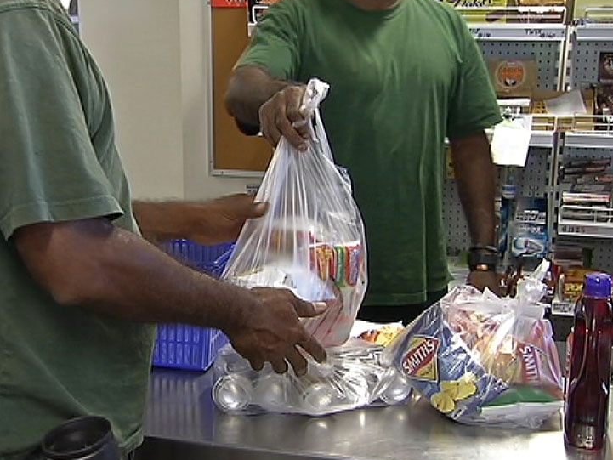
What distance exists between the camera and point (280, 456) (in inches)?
44.7

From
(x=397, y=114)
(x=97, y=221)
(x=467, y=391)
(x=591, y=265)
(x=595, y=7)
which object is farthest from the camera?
(x=591, y=265)

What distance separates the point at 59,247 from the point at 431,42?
1466 millimetres

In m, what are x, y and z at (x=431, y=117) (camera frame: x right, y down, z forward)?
(0.33, -0.29, 2.06)

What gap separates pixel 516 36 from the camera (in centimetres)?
265

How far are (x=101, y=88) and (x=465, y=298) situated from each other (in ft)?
2.32

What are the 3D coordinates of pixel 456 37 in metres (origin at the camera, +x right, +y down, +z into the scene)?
(0.41, -0.52, 2.15)

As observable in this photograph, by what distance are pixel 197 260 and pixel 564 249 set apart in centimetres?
195

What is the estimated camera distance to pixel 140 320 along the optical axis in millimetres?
935

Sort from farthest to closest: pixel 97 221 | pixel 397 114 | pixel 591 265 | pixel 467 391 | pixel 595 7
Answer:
pixel 591 265
pixel 595 7
pixel 397 114
pixel 467 391
pixel 97 221

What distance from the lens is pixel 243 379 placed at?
4.14 feet

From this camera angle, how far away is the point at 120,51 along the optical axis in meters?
3.17

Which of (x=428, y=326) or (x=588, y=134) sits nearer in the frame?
(x=428, y=326)

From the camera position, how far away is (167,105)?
10.6 ft

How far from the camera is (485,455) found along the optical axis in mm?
1135

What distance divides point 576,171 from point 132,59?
178 centimetres

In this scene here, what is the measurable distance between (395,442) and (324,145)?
53 cm

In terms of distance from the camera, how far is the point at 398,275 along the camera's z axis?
2028 mm

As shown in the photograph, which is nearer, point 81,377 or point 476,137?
point 81,377

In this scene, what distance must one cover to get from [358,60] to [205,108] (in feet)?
4.60

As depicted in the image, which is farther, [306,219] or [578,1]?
[578,1]

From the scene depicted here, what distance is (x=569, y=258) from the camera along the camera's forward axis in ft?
9.85

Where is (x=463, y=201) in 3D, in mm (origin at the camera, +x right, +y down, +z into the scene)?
(451, -80, 2267)
